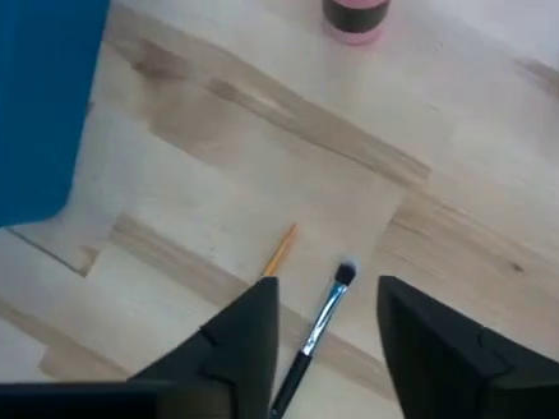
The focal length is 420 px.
Verify: TCP axis passes within 3 cm of the dark-tipped brush at (331, 297). (Y/N)
N.
In the approach direction, what's the distance between the fingertips and the dark-tipped brush at (331, 297)? No need to be exact.
10 cm.
